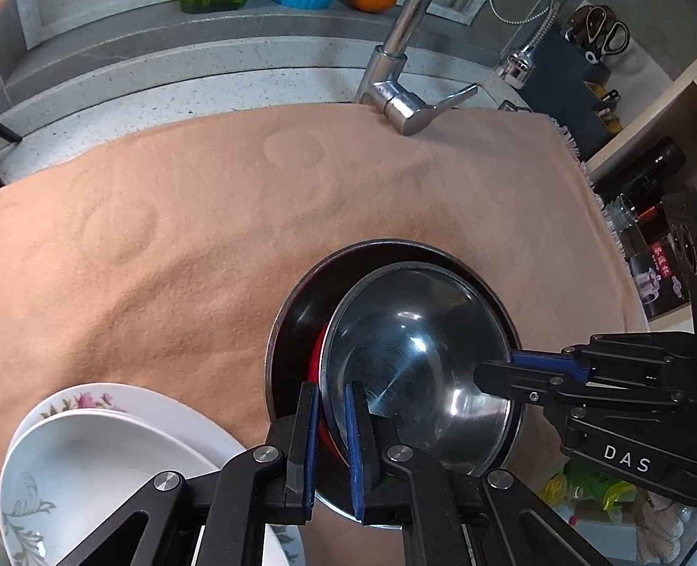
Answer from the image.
> What's the depth to the spot at (x=383, y=494), in centimetres?
6.5 cm.
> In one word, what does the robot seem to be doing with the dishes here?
Stacking
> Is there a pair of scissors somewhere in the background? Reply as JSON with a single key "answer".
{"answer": "yes"}
> From where the camera is, is the spot at pixel (x=406, y=110) the more distant one compared to the spot at (x=155, y=329)? Yes or no?
Yes.
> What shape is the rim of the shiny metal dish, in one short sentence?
Its rim is round.
